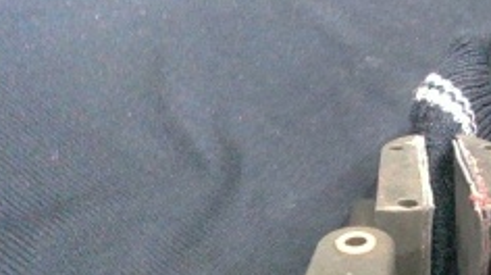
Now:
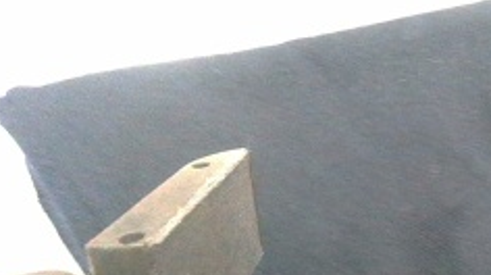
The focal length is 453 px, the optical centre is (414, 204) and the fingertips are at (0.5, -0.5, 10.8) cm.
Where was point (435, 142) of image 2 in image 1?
[63, 119]
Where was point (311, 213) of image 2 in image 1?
out of view
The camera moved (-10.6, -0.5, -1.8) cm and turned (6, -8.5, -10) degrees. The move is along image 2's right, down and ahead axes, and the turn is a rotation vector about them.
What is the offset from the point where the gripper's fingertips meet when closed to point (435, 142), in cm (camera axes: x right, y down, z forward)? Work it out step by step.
Same point in image 1: (63, 119)
Lens distortion: small
With the camera's turn undone = (63, 119) rotated by (-6, 8.5, 10) degrees = (178, 125)
Parallax in x = 178 − 435 = -257 px
Pixels from centre = 178 − 414 = -236 px
Depth = (focal length × move right − pixels from centre × move ahead) ÷ parallax = (453 × (-10.6) − (-236) × (-1.8)) ÷ (-257) = (-4801.8 − 424.8) ÷ (-257) = -5226.6 ÷ (-257) = 20.3 cm
Right of the camera = (x − centre x) × depth ÷ focal length = (435 − 414) × 20.3 ÷ 453 = 0.9 cm
Down from the camera = (y − centre y) × depth ÷ focal length = (142 − 204) × 20.3 ÷ 453 = -2.8 cm
Offset = (right, down, depth) − fingertips = (0.9, -2.8, 20.3) − (0.5, -0.5, 10.8) = (0.4, -2.3, 9.5) cm
Between the fingers? no
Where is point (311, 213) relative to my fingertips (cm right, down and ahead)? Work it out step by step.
Same point in image 1: out of view, so can't triangulate
Depth ≈ 16.2 cm
Right of the camera = (x − centre x) × depth ÷ focal length = (311 − 414) × 16.2 ÷ 453 = -3.7 cm
Down from the camera = (y − centre y) × depth ÷ focal length = (213 − 204) × 16.2 ÷ 453 = 0.3 cm
Offset = (right, down, depth) − fingertips = (-3.7, 0.3, 16.2) − (0.5, -0.5, 10.8) = (-4.2, 0.8, 5.4) cm
Between the fingers? no
